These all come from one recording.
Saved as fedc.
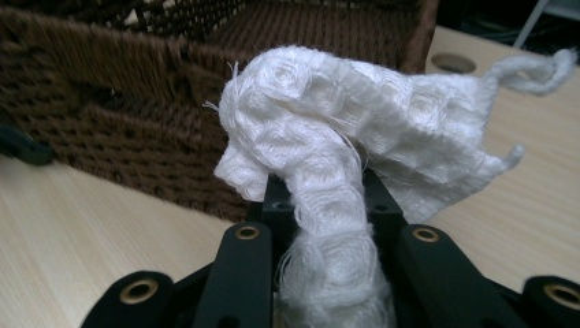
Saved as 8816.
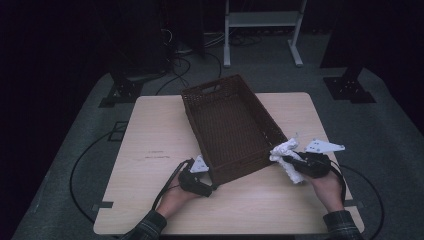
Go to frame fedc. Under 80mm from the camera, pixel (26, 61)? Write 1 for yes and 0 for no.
0
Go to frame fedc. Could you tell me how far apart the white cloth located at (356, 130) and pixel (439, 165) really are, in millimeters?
28mm.
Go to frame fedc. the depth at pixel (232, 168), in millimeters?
100mm.
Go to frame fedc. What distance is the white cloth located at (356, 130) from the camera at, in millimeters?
83mm.
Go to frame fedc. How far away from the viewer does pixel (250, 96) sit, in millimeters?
83mm.
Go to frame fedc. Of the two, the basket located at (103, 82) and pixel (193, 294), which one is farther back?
The basket located at (103, 82).
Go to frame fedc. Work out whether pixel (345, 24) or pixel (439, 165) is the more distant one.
Pixel (345, 24).
